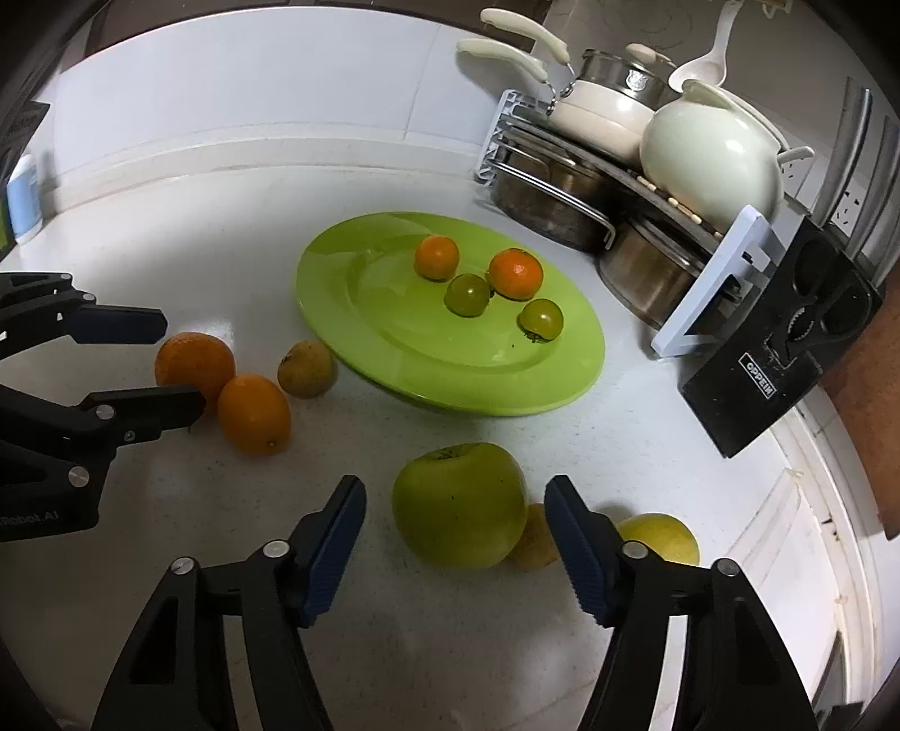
Q1. To guide a person at the camera from the tan fruit at <307, 371> to the green apple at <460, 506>, do I say go right or left? Format: JSON
A1. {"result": "right"}

Q2. Sharing only one half of the picture, right or left, which half would mostly leave out the tan fruit at <307, 371>? Format: JSON
A2. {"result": "right"}

Q3. If a depth image from this camera shows near things brighter, would the green fruit at <467, 295> appear brighter than the green apple? Format: JSON
A3. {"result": "no"}

